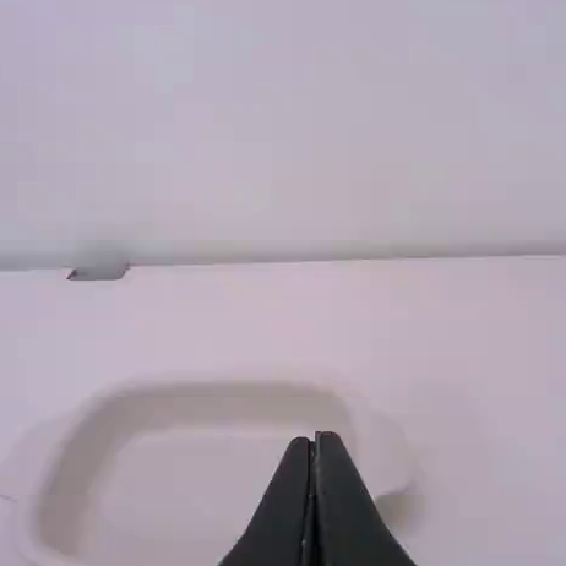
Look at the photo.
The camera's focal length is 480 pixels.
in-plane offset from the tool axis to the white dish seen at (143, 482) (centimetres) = left by 11 and down by 18
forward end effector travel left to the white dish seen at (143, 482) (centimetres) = 16
